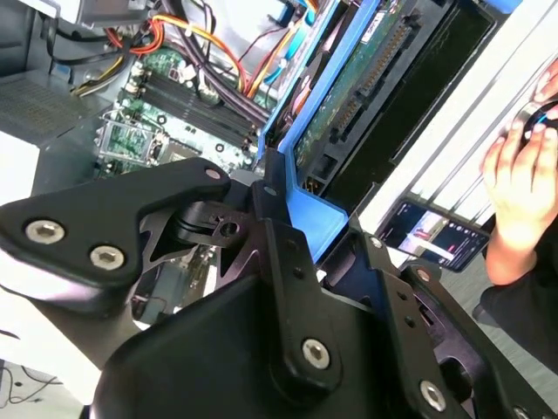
Operator: What depth would a depth sensor at the camera report for the disk at pixel 350,88? Use m. Use a full sentence.
Robot: Along the camera's viewing axis, the disk at pixel 350,88 is 0.127m out.
Operator: I need to know which of the spot at pixel 536,316 and the spot at pixel 202,317 is farther from the camera. Use a full sentence.
Robot: Looking at the spot at pixel 536,316 and the spot at pixel 202,317, the one further back is the spot at pixel 536,316.
Operator: How far into the scene is the spot at pixel 206,123, counting from the camera? Use m. Use a full sentence.
Robot: The z-distance from the camera to the spot at pixel 206,123 is 0.410m.
Operator: Work out whether the spot at pixel 87,303 or the spot at pixel 462,285 is the more distant one. Use a full sentence.
Robot: Between the spot at pixel 87,303 and the spot at pixel 462,285, the more distant from the lens is the spot at pixel 462,285.
Operator: What is the distance between the camera and the spot at pixel 33,285? Use m. Use a full sentence.
Robot: From where the picture was taken, the spot at pixel 33,285 is about 0.062m away.
